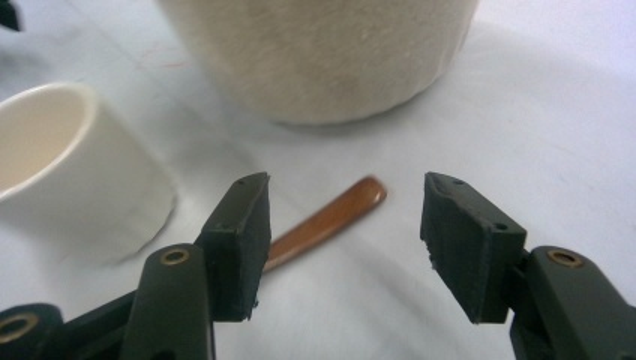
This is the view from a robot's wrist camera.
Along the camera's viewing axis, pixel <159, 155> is 20.8 cm out.
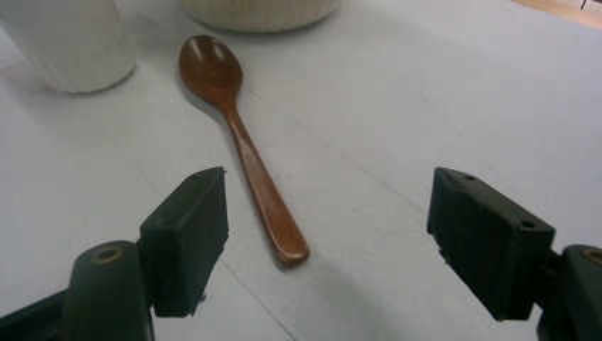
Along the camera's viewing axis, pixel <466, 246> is 8.1 cm out.
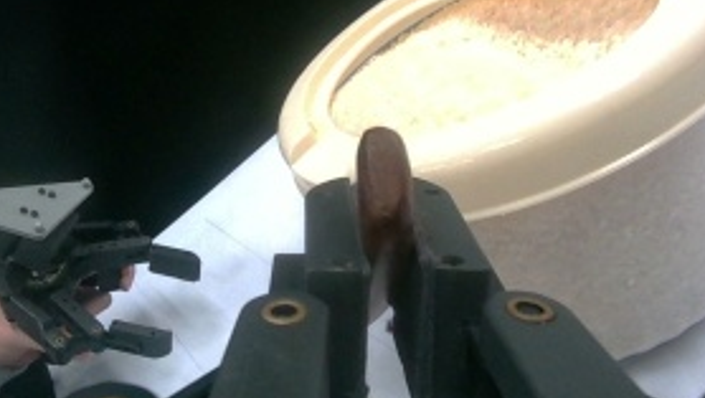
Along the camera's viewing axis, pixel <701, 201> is 19.9 cm out.
